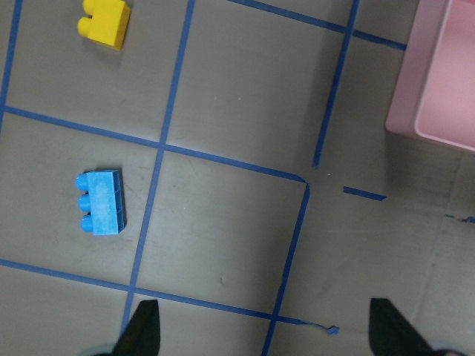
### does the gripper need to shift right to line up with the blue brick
No.

